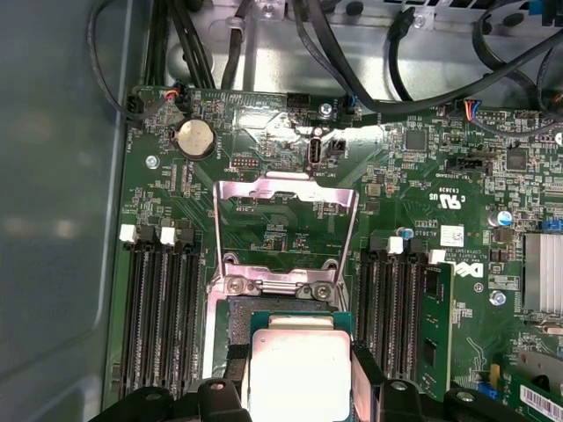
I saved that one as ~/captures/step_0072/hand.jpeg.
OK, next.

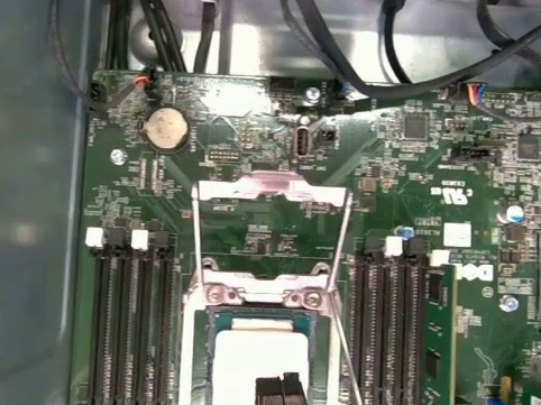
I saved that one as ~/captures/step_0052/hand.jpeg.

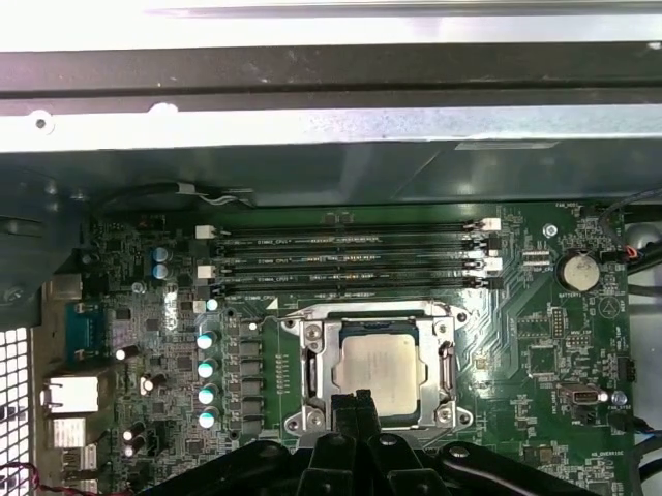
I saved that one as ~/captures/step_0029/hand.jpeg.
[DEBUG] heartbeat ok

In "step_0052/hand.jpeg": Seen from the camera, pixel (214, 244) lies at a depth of 22 cm.
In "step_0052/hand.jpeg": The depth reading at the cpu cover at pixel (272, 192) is 22 cm.
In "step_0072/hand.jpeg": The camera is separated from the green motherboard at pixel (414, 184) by 19 cm.
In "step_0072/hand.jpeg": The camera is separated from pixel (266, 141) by 20 cm.
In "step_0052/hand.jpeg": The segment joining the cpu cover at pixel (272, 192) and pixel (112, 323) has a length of 10 cm.
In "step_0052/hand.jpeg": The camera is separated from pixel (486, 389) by 22 cm.
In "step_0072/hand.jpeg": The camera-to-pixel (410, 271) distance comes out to 19 cm.
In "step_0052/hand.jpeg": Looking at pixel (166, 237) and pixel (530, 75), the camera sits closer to pixel (166, 237).
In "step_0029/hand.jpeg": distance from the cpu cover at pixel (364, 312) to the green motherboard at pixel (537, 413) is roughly 11 cm
